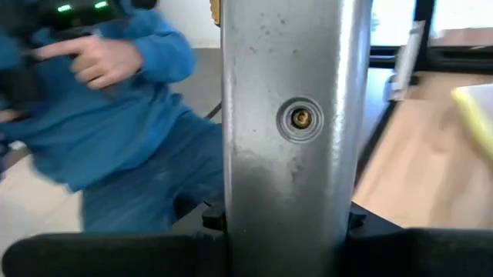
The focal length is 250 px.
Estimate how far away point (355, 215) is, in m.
0.067
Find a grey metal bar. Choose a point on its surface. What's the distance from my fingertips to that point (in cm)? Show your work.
Where the fingertips would meet: at (269, 181), depth ~ 10.9 cm
Grey metal bar: at (296, 41), depth ~ 4.5 cm
Ahead = object depth - fingertip depth = 4.5 - 10.9 = -6.4 cm
Right of the fingertips ~ -0.1 cm
Down from the fingertips ~ -3.6 cm
Total distance = sqrt(ahead**2 + right**2 + down**2) = sqrt((-6.4)**2 + (-0.1)**2 + (-3.6)**2) = 7.3 cm
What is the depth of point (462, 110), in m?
0.425
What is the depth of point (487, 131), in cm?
34.6
